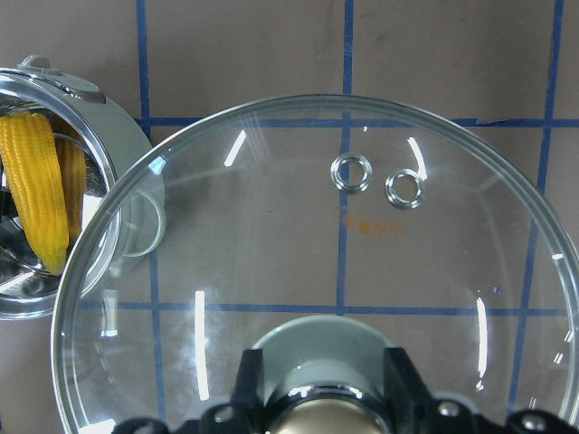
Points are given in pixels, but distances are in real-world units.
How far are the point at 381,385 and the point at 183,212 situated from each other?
1.218ft

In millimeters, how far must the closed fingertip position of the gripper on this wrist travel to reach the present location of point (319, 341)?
11

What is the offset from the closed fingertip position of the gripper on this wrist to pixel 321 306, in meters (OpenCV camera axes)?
(0.023, 0.056, 0.369)

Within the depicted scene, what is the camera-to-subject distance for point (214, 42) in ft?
1.61

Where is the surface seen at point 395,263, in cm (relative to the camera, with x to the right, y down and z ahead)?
(12.4, 6.1, 51.7)

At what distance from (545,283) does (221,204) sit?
397 mm

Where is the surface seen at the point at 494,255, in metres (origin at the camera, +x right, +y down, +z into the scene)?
(0.234, 0.048, 0.490)

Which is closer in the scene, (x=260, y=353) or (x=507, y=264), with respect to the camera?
(x=260, y=353)

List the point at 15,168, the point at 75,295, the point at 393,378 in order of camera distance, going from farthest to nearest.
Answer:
the point at 15,168, the point at 75,295, the point at 393,378

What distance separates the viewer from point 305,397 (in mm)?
135

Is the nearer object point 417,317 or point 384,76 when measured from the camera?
point 384,76

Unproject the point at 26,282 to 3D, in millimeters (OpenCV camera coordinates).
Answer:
(-290, 74, 450)

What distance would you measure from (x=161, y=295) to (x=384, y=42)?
1.345ft

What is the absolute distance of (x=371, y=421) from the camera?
0.13m

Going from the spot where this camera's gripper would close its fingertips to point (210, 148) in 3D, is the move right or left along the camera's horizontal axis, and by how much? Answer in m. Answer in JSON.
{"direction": "left", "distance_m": 0.052}

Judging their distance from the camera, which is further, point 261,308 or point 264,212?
point 261,308

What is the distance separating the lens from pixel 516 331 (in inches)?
20.94

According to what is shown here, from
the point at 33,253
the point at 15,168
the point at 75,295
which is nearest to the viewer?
the point at 75,295

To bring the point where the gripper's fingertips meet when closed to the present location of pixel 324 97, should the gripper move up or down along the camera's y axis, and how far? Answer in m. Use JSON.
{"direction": "up", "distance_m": 0.114}

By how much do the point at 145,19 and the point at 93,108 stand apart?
0.15 meters

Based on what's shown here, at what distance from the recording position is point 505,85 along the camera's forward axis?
487 millimetres

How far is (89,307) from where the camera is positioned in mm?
203

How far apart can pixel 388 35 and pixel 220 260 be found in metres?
0.34

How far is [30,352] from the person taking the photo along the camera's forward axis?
569 millimetres

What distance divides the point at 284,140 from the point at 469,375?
0.41 m

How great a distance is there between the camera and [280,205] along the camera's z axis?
1.634 ft

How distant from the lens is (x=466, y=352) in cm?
56.2
